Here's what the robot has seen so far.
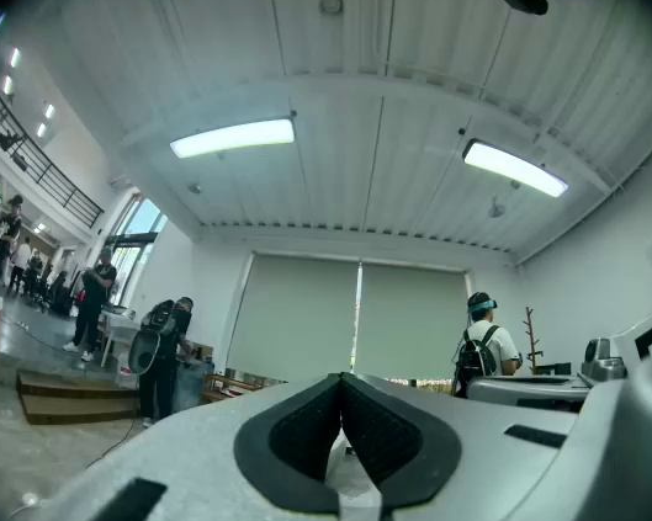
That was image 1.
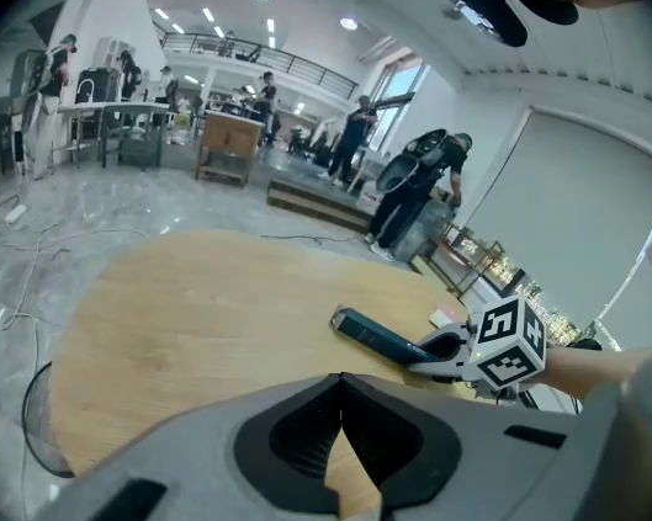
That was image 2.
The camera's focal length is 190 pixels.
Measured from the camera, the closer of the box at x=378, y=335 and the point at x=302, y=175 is the box at x=378, y=335.
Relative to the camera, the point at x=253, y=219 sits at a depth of 150 centimeters.
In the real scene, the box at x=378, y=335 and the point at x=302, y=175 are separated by 292 centimeters, point to point.
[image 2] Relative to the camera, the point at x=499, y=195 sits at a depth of 157 centimeters.
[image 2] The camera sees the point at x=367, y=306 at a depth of 37 centimeters.
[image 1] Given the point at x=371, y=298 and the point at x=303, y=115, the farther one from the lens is the point at x=371, y=298.
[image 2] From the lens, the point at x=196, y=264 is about 29 centimeters away.
